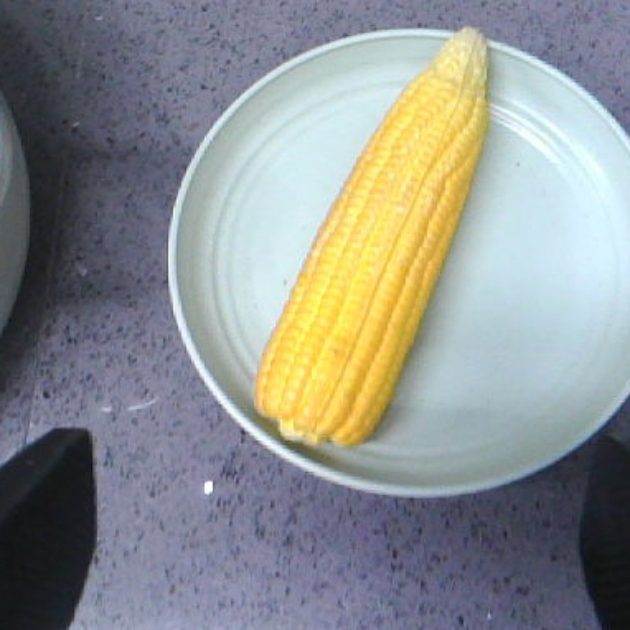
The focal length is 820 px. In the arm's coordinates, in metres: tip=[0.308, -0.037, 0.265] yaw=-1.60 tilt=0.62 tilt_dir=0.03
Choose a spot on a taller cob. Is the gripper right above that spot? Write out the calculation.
Taller cob: pixel (332, 363)
Where the gripper would land: (361, 499)
Error right in the picture ~ -0.010 m
Error up in the picture ~ 0.046 m
Picture right, in the arm's axes = (cos(yaw), sin(yaw)) = (cos(-1.60), sin(-1.60)) = (-0.029, -1.000)
Picture up, in the arm's axes = (-sin(yaw), cos(yaw)) = (1.000, -0.029)
Move = error right * picture right + error up * picture up = -0.010 * (-0.029, -1.000) + 0.046 * (1.000, -0.029) = (0.046, 0.009) m
Target = tip + move = (0.308, -0.037) + (0.046, 0.009) = (0.354, -0.028) m
Length of the move = sqrt(0.046**2 + 0.009**2) = 0.047 m
Lined up (within 0.02 m)? 0.047 >= 0.02, so no
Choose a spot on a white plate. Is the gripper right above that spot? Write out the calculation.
White plate: pixel (543, 320)
Where the gripper would land: (361, 499)
Error right in the picture ~ 0.073 m
Error up in the picture ~ 0.072 m
Picture right, in the arm's axes = (cos(yaw), sin(yaw)) = (cos(-1.60), sin(-1.60)) = (-0.029, -1.000)
Picture up, in the arm's axes = (-sin(yaw), cos(yaw)) = (1.000, -0.029)
Move = error right * picture right + error up * picture up = 0.073 * (-0.029, -1.000) + 0.072 * (1.000, -0.029) = (0.070, -0.075) m
Target = tip + move = (0.308, -0.037) + (0.070, -0.075) = (0.378, -0.112) m
Length of the move = sqrt(0.070**2 + (-0.075)**2) = 0.103 m
Lined up (within 0.02 m)? 0.103 >= 0.02, so no
